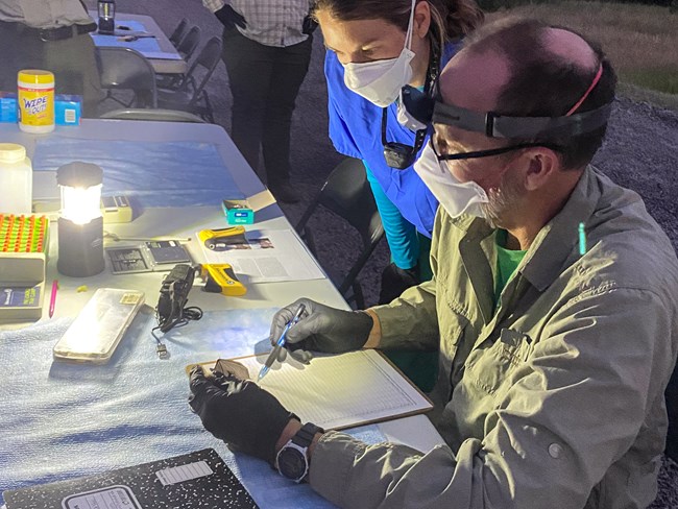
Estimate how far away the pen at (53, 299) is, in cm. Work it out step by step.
Edge pixels: (56, 280), (50, 318)
Actual span across the view ~ 7.4 cm
Span in pixels = sqrt((56 - 50)**2 + (318 - 280)**2) = 38 px
Focal length ~ 750 px
Distance from the camera = focal length * actual span / span in pixels = 750 * 7.4 / 38 = 146.1 cm
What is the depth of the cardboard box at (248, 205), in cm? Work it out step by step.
Edge pixels: (224, 215), (275, 201)
Actual span across the view ~ 13.8 cm
Span in pixels = sqrt((275 - 224)**2 + (215 - 201)**2) = 53 px
Distance from the camera = focal length * actual span / span in pixels = 750 * 13.8 / 53 = 195.3 cm
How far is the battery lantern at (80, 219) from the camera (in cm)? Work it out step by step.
Edge pixels: (79, 161), (81, 278)
Actual span across the view ~ 23.8 cm
Span in pixels = sqrt((81 - 79)**2 + (278 - 161)**2) = 117 px
Distance from the camera = focal length * actual span / span in pixels = 750 * 23.8 / 117 = 152.6 cm
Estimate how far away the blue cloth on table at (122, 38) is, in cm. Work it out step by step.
Edge pixels: (92, 34), (159, 46)
Actual span across the view ~ 37.0 cm
Span in pixels = sqrt((159 - 92)**2 + (46 - 34)**2) = 68 px
Distance from the camera = focal length * actual span / span in pixels = 750 * 37.0 / 68 = 408.1 cm
